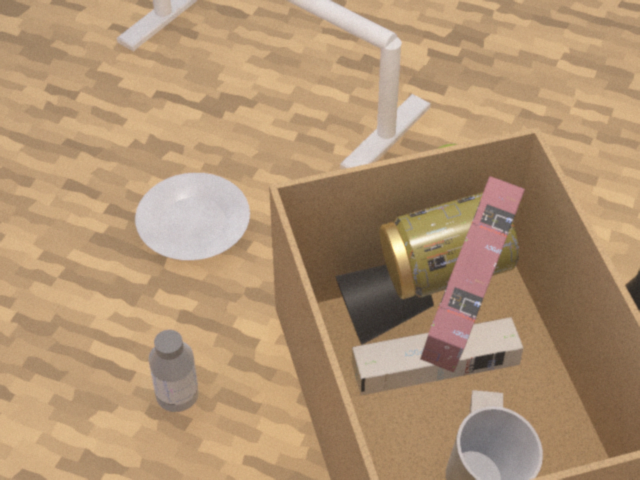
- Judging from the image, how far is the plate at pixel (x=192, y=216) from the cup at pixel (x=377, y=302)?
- Just about 0.31 meters.
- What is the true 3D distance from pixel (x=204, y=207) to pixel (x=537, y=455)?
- I get 0.54 meters.
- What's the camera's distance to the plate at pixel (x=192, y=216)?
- It's 1.57 meters away.
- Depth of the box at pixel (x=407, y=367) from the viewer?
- I'd say 1.39 meters.
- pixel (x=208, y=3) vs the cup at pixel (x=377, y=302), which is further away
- Pixel (x=208, y=3), by depth.
